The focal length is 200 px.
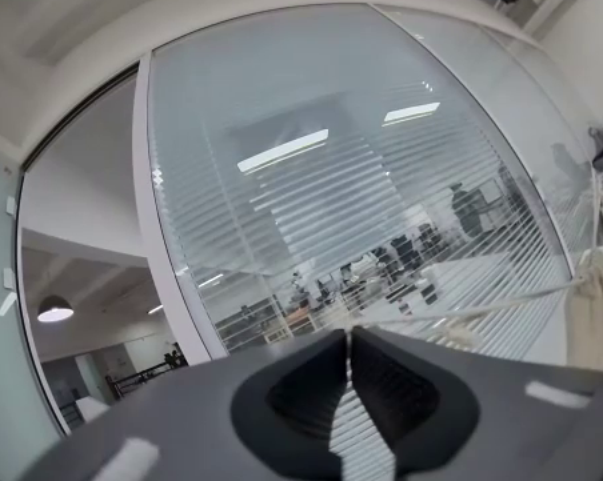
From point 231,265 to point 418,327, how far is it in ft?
1.338

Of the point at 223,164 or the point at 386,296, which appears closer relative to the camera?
the point at 386,296

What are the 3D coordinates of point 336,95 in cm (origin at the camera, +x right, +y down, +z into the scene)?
(8.7, -41.8, 49.5)

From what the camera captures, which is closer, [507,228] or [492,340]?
[492,340]

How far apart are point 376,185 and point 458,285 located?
1.022 ft

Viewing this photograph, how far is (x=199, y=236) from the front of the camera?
0.415 meters

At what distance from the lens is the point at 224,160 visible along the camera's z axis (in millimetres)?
452

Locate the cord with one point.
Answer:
(498,304)

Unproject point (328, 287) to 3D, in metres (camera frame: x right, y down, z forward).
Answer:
(0.052, 0.093, 0.391)

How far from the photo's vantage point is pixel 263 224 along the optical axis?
0.419 m

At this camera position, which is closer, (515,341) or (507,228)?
(515,341)

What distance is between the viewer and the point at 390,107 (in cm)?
48.6

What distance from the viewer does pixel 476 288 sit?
37.4cm

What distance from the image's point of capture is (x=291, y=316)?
381 millimetres

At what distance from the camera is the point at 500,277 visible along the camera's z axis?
0.373 meters

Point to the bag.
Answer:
(592, 309)

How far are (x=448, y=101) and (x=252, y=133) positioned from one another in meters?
0.658

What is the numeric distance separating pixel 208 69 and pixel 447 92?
0.832 m

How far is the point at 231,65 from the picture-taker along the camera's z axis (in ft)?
1.738
